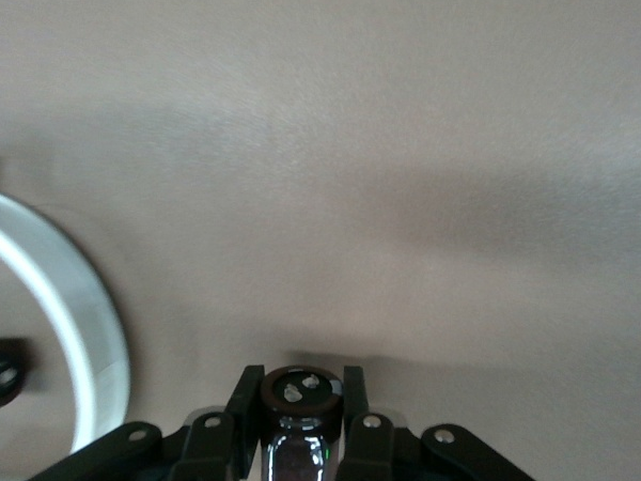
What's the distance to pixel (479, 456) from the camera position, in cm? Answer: 9.9 cm or so.
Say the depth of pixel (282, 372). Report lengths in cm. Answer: Somewhere near 14.7 cm.
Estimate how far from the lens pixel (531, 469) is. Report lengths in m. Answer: About 0.162 m from the camera.
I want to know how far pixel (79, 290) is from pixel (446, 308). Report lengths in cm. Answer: Approximately 15.1 cm.
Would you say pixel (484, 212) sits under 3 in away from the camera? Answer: no
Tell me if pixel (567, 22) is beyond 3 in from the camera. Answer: yes
